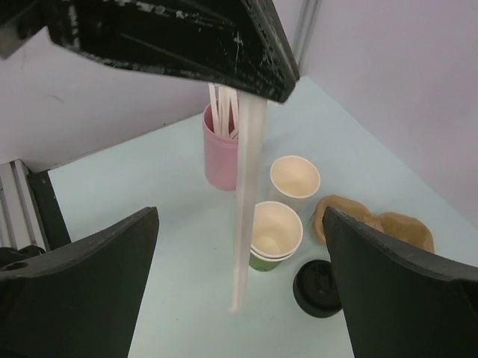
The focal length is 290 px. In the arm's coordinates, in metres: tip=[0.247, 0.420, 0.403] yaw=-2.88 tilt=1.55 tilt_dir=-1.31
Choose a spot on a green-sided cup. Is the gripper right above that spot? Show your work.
Green-sided cup: pixel (275, 232)
Where the gripper would land: (225, 341)
Gap right in the picture ≈ 0.079 m
Gap up in the picture ≈ 0.160 m
Picture right, in the arm's axes = (cos(yaw), sin(yaw)) = (cos(-2.88), sin(-2.88)) = (-0.966, -0.259)
Picture up, in the arm's axes = (-sin(yaw), cos(yaw)) = (0.259, -0.966)
Move = gap right * picture right + gap up * picture up = 0.079 * (-0.966, -0.259) + 0.160 * (0.259, -0.966) = (-0.035, -0.175) m
Goal = tip + move = (0.247, 0.420) + (-0.035, -0.175) = (0.212, 0.245) m
Distance to move = sqrt((-0.035)^2 + (-0.175)^2) = 0.178 m
Lined up (within 0.02 m)? 0.178 >= 0.02, so no
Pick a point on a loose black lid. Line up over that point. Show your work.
Loose black lid: pixel (320, 287)
Where the gripper would land: (225, 341)
Gap right in the picture ≈ 0.149 m
Gap up in the picture ≈ 0.072 m
Picture right, in the arm's axes = (cos(yaw), sin(yaw)) = (cos(-2.88), sin(-2.88)) = (-0.966, -0.259)
Picture up, in the arm's axes = (-sin(yaw), cos(yaw)) = (0.259, -0.966)
Move = gap right * picture right + gap up * picture up = 0.149 * (-0.966, -0.259) + 0.072 * (0.259, -0.966) = (-0.125, -0.108) m
Goal = tip + move = (0.247, 0.420) + (-0.125, -0.108) = (0.122, 0.312) m
Distance to move = sqrt((-0.125)^2 + (-0.108)^2) = 0.165 m
Lined up to begin with (within 0.02 m)? 0.165 >= 0.02, so no
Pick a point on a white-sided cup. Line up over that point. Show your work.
White-sided cup: pixel (294, 179)
Where the gripper would land: (225, 341)
Gap right in the picture ≈ 0.123 m
Gap up in the picture ≈ 0.270 m
Picture right, in the arm's axes = (cos(yaw), sin(yaw)) = (cos(-2.88), sin(-2.88)) = (-0.966, -0.259)
Picture up, in the arm's axes = (-sin(yaw), cos(yaw)) = (0.259, -0.966)
Move = gap right * picture right + gap up * picture up = 0.123 * (-0.966, -0.259) + 0.270 * (0.259, -0.966) = (-0.049, -0.293) m
Goal = tip + move = (0.247, 0.420) + (-0.049, -0.293) = (0.198, 0.127) m
Distance to move = sqrt((-0.049)^2 + (-0.293)^2) = 0.297 m
Lined up to begin with (within 0.02 m)? 0.297 >= 0.02, so no
